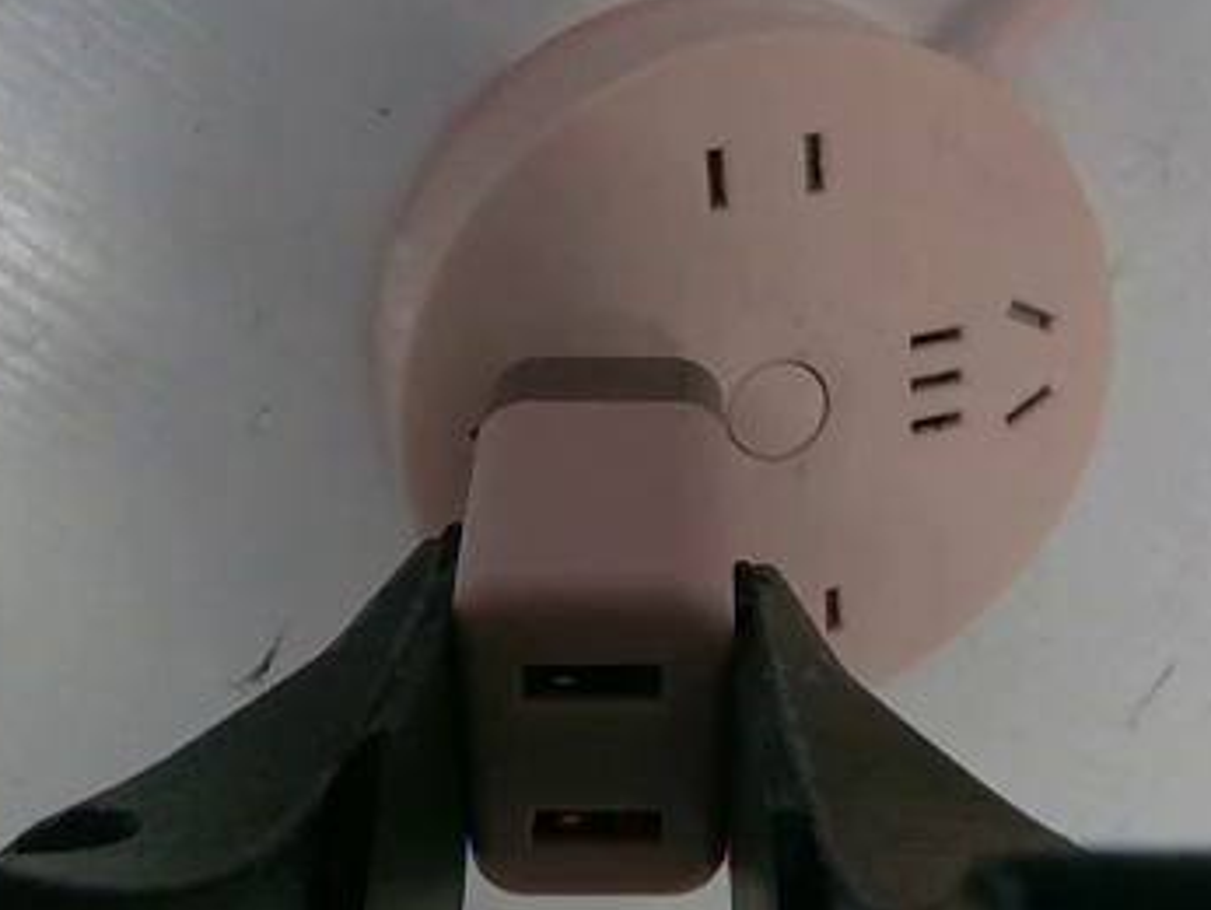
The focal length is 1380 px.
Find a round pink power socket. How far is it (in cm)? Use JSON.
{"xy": [764, 187], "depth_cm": 16.8}
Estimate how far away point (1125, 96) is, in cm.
20.9
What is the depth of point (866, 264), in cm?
17.3
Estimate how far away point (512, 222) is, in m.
0.164
